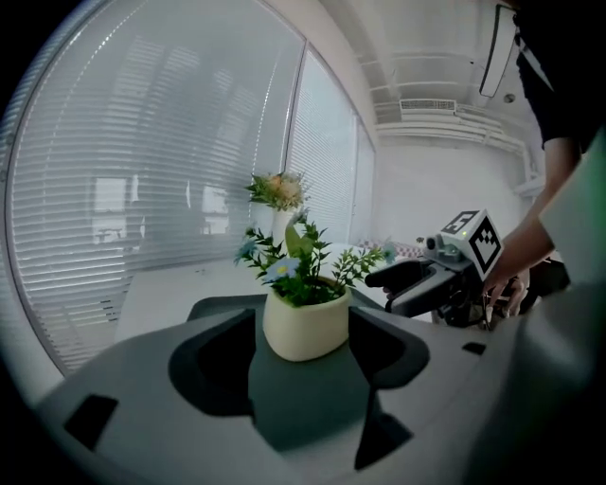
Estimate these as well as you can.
Q: Point to a pot.
A: (305, 323)
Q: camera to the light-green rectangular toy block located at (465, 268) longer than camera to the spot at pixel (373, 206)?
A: I can't tell, because I don't see any light-green rectangular toy block.
